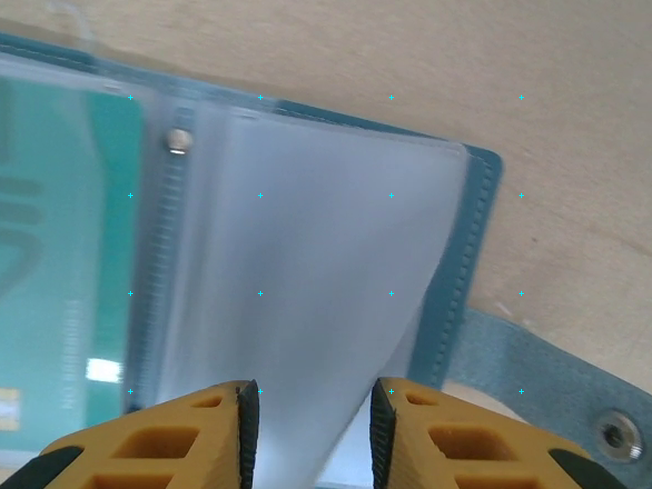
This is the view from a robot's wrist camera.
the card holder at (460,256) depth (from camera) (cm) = 11
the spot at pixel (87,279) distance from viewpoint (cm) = 10
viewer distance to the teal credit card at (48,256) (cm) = 10
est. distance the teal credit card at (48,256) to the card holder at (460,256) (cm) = 10
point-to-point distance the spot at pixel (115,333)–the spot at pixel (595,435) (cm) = 12
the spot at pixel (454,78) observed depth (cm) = 11
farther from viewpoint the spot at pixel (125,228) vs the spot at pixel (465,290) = spot at pixel (465,290)
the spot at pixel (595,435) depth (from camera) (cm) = 11
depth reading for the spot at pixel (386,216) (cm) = 9
